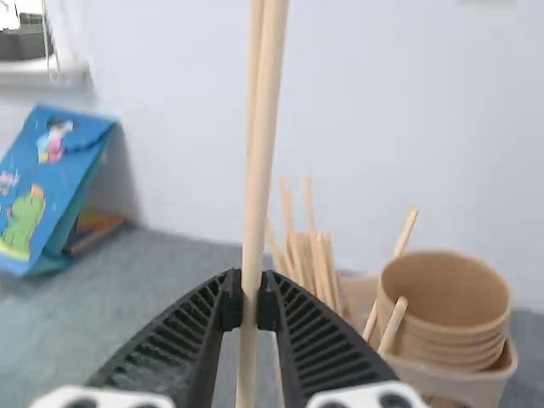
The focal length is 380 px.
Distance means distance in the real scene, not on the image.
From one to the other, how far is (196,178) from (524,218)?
1.480 feet

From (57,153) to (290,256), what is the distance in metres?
0.514

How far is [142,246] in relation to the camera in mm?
590

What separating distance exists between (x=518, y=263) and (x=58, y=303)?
0.576 m

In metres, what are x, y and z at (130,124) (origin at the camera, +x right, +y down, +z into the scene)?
(-0.237, -0.126, 0.608)

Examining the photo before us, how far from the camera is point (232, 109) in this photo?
1.737ft

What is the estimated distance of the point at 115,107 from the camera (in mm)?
601

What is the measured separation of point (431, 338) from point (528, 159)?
0.972ft

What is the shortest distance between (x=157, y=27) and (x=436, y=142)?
0.386 m

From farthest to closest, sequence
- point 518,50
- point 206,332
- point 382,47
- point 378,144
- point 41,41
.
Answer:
point 41,41 > point 378,144 > point 382,47 > point 518,50 > point 206,332

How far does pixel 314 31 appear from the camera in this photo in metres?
0.441

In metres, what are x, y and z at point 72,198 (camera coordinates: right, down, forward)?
(-0.321, -0.009, 0.595)

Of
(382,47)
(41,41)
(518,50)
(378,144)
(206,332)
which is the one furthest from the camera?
(41,41)

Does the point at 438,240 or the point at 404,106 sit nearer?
the point at 404,106

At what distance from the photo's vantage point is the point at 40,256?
0.555m

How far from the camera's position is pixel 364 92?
1.481ft

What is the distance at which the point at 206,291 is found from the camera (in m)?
0.114

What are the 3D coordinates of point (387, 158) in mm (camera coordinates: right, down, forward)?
(133, -57, 479)

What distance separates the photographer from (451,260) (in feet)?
0.881

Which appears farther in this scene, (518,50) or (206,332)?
(518,50)

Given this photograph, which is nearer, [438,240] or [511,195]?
[511,195]

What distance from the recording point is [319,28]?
0.438 meters

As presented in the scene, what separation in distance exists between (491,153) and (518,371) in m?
0.228
